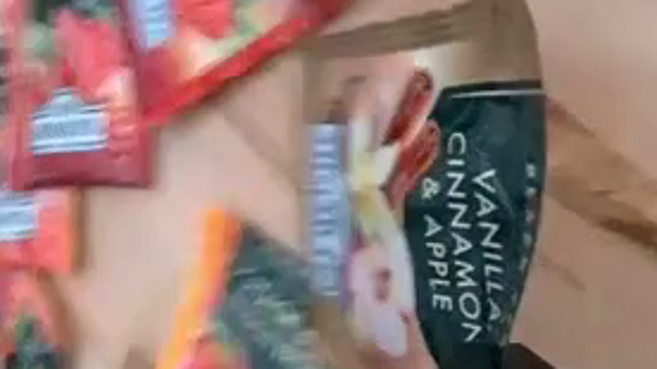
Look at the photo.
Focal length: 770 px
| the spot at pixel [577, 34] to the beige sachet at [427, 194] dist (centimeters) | 3.6 |
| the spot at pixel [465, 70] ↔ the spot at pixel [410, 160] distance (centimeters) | 1.8 |
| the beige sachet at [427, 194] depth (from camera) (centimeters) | 13.2 |
